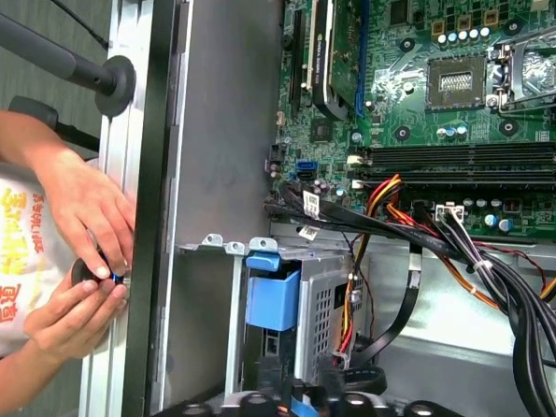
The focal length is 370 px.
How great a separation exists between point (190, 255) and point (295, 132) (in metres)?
0.166

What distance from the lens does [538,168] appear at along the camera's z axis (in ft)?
0.854

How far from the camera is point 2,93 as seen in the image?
2.093 m

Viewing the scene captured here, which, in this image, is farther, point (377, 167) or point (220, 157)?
point (377, 167)

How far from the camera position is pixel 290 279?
0.644 feet

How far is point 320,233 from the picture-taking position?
322 mm

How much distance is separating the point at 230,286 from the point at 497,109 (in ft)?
0.813

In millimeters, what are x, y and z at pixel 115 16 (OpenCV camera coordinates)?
(-230, -271, 522)

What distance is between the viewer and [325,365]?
0.452ft

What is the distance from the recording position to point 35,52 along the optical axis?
0.430m

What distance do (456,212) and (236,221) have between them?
166 mm

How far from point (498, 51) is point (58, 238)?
68.1cm

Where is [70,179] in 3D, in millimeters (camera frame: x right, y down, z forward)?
(-263, -37, 464)

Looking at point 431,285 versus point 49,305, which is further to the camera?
point 49,305

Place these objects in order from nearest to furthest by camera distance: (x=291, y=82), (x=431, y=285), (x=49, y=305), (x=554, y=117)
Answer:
(x=554, y=117), (x=431, y=285), (x=291, y=82), (x=49, y=305)

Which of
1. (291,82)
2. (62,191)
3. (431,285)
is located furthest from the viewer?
(62,191)

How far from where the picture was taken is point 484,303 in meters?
0.285

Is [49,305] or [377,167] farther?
[49,305]

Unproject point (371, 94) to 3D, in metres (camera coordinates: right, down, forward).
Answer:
(0.080, -0.098, 0.322)

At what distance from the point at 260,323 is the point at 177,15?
18.7 centimetres

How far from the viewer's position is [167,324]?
0.216 meters

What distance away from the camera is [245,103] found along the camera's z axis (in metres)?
0.314

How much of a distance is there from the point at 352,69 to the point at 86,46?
1856 millimetres
